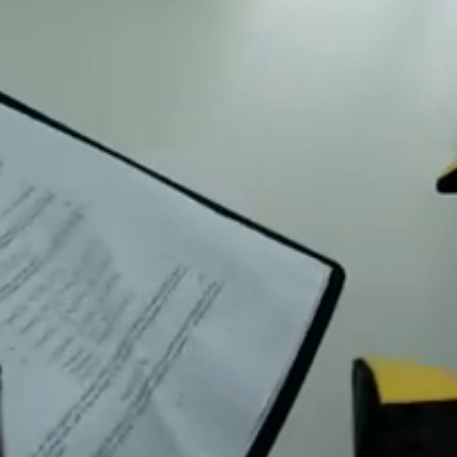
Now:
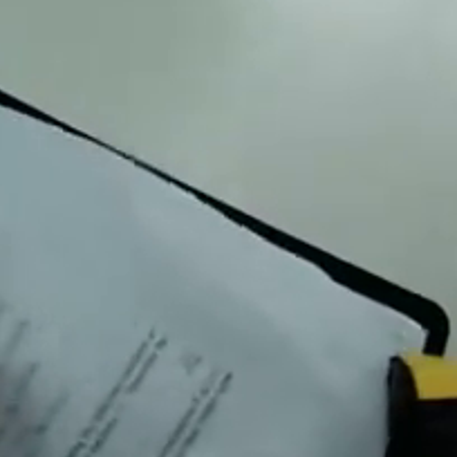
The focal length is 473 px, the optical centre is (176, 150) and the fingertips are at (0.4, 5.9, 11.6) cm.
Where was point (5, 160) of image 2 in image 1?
[80, 168]
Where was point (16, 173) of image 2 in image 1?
[89, 177]
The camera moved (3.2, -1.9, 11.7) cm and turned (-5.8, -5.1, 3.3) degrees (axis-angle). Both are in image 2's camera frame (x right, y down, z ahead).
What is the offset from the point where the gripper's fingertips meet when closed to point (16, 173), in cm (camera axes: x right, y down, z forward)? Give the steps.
Match in image 1: (89, 177)
Lens distortion: small
With the camera's turn undone = (89, 177) rotated by (5.8, 5.1, -3.3) degrees = (132, 133)
Shift in x = 132 - 16 = 116 px
Pixels from centre = 132 - 176 = -44 px
Depth = (focal length * move right - pixels from centre * move ahead) / shift = (473 * 3.2 - (-44) * 11.7) / 116 = (1513.6 - (-514.8)) / 116 = 2028.4 / 116 = 17.5 cm
Right of the camera: about -6.1 cm
Down from the camera: about 0.9 cm
From the fingertips = (right, down, depth) - fingertips = (-6.1, 0.9, 17.5) - (0.4, 5.9, 11.6) = (-6.5, -5.0, 5.9) cm
Between the fingers? no
